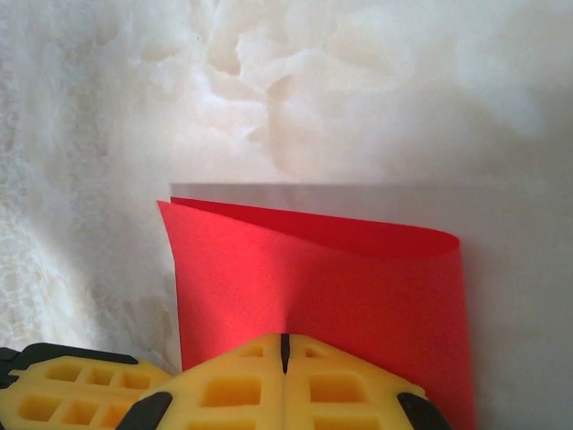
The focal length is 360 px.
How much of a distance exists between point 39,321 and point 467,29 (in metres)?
0.311

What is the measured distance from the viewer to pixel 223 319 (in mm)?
113

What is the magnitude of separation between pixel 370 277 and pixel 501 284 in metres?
0.024

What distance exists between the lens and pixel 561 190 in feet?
0.180

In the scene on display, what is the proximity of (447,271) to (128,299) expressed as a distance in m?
0.139

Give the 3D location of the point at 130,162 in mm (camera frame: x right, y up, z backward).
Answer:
(-61, 20, -140)

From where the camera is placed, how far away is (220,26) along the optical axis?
9.8 centimetres

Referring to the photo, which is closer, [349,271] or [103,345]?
[349,271]

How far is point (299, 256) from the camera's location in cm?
8.6

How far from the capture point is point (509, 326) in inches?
2.44

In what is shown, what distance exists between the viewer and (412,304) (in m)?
0.070

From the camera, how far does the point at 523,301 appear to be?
0.060 m

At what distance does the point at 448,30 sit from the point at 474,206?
0.102ft

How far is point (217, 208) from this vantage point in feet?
0.350

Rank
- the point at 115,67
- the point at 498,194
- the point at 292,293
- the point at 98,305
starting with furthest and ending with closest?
the point at 98,305 → the point at 115,67 → the point at 292,293 → the point at 498,194

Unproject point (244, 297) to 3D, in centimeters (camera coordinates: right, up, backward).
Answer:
(-1.2, -2.4, -10.4)

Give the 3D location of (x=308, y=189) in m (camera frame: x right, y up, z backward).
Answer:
(0.005, 0.006, -0.086)

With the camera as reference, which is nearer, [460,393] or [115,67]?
[460,393]

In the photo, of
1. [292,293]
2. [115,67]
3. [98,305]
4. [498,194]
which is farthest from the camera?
[98,305]

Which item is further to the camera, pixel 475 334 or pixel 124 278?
pixel 124 278

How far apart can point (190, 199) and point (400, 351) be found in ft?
0.255

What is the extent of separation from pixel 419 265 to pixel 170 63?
0.098 metres

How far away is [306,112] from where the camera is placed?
0.274 ft
